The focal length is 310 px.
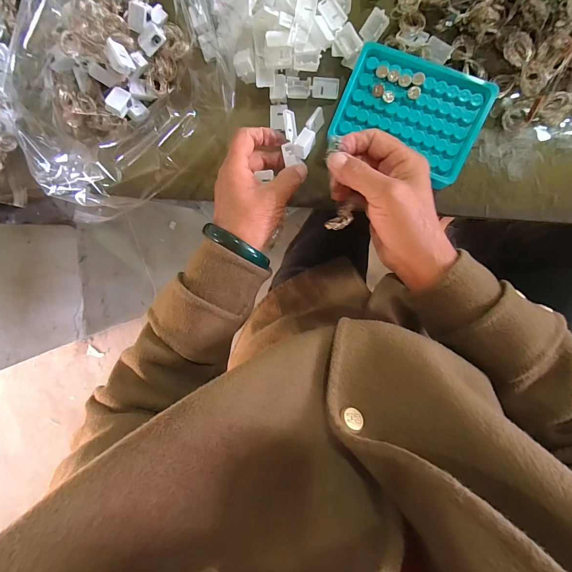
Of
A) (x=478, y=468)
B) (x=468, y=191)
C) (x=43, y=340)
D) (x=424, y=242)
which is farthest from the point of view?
(x=43, y=340)

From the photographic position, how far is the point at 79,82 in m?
0.336

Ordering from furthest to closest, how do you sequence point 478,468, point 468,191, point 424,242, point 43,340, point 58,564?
point 43,340
point 468,191
point 424,242
point 478,468
point 58,564

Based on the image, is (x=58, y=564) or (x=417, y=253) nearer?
(x=58, y=564)

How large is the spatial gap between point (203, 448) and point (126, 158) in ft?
0.854

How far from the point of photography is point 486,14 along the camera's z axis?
0.843 feet

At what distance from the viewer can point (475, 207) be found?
31.5 cm

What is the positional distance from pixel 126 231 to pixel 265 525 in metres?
1.217

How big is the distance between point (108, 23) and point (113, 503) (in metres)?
0.404

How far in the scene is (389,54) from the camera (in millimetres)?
283

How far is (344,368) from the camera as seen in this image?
222mm

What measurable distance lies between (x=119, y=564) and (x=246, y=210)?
0.228m

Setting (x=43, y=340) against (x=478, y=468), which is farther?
(x=43, y=340)

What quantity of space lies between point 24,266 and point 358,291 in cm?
104.3

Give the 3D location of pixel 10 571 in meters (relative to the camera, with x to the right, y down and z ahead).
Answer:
(-0.117, 0.121, 0.140)

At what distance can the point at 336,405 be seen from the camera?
204 millimetres

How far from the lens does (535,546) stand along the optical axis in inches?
4.46

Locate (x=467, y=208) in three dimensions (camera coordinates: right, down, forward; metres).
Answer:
(0.189, -0.081, 0.317)

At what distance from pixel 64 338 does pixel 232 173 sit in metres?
1.162

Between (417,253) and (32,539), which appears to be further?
(417,253)

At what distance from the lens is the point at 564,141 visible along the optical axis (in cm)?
28.6

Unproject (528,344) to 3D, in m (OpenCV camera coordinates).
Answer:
(0.180, 0.043, 0.231)

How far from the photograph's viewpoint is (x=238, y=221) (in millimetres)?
270
